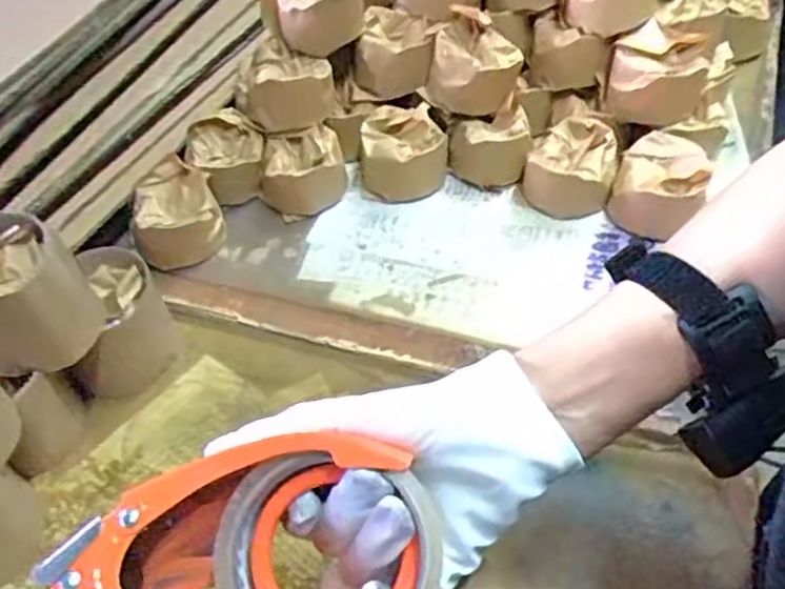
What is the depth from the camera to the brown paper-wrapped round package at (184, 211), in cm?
62.6
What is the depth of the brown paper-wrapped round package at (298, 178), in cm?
65.4
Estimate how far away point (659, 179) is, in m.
0.575
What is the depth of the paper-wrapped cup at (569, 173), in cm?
63.4
